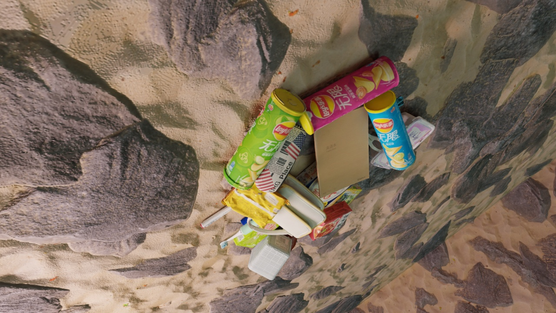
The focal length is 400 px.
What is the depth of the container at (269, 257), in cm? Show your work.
Edges: (286, 235), (264, 277)
True span across the view ≈ 14.0 cm
Span in the image = √((286 − 264)² + (277 − 235)²) = 47 px
Distance = focal length × true span ÷ span in the image = 400 × 14.0 ÷ 47 = 119.1 cm
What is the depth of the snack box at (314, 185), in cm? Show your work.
Edges: (308, 166), (339, 198)
True span across the view ≈ 12.1 cm
Span in the image = √((339 − 308)² + (198 − 166)²) = 45 px
Distance = focal length × true span ÷ span in the image = 400 × 12.1 ÷ 45 = 107.6 cm
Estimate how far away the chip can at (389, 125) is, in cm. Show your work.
Edges: (379, 95), (410, 166)
True span across the view ≈ 18.4 cm
Span in the image = √((410 − 379)² + (166 − 95)²) = 77 px
Distance = focal length × true span ÷ span in the image = 400 × 18.4 ÷ 77 = 95.6 cm
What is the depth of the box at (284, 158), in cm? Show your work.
Edges: (304, 131), (262, 191)
True span across the view ≈ 15.7 cm
Span in the image = √((304 − 262)² + (191 − 131)²) = 73 px
Distance = focal length × true span ÷ span in the image = 400 × 15.7 ÷ 73 = 86.0 cm
